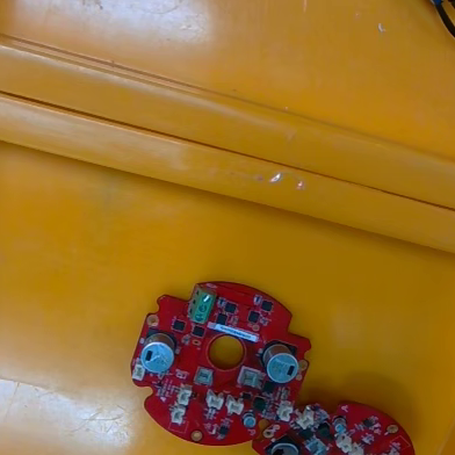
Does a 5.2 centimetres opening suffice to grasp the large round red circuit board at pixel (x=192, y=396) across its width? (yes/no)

No

